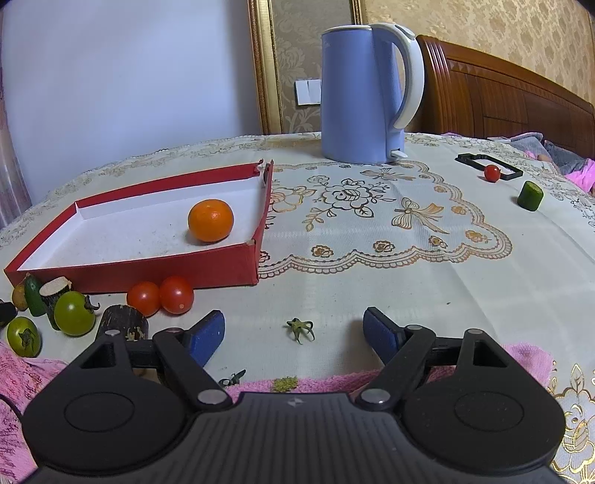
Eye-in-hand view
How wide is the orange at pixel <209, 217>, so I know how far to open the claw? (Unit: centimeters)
4.2 cm.
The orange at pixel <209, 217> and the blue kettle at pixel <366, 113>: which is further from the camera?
The blue kettle.
